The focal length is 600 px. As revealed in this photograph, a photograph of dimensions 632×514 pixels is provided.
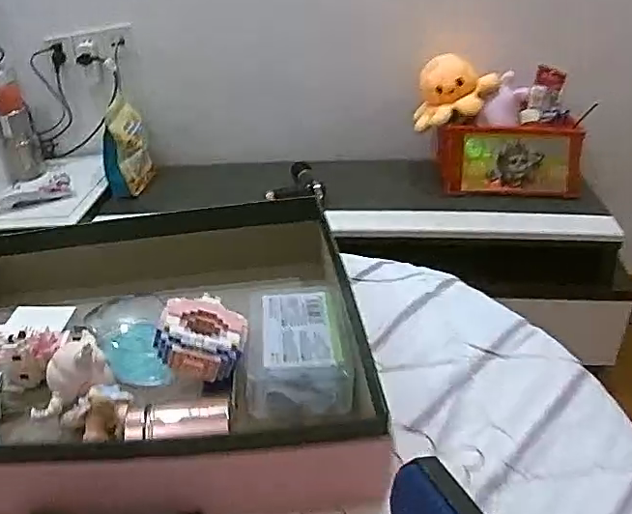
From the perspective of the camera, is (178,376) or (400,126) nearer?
(178,376)

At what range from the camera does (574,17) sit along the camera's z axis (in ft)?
4.230

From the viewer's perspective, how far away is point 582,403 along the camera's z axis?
335 millimetres

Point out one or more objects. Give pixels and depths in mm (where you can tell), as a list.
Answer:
- clear packet (296,352)
- low cabinet (460,221): 1210 mm

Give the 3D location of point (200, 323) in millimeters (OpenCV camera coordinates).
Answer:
(-67, 39, 343)

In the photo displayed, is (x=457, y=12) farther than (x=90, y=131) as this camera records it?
No

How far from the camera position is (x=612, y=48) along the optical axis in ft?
4.313

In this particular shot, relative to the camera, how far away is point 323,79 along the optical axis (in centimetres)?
142.0

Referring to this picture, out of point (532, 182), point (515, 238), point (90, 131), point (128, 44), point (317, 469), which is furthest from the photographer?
point (90, 131)

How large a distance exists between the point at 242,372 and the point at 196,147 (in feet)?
4.134

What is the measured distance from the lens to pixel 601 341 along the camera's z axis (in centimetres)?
126.3

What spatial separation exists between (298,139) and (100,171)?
1.680ft

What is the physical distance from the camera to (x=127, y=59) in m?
1.410

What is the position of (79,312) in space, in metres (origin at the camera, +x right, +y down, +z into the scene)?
(-0.178, 0.042, 0.426)

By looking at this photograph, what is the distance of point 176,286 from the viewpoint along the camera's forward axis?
45.6cm

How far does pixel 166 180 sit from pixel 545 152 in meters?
0.919

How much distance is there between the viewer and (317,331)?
1.147ft

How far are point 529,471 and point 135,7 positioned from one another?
1.388 metres
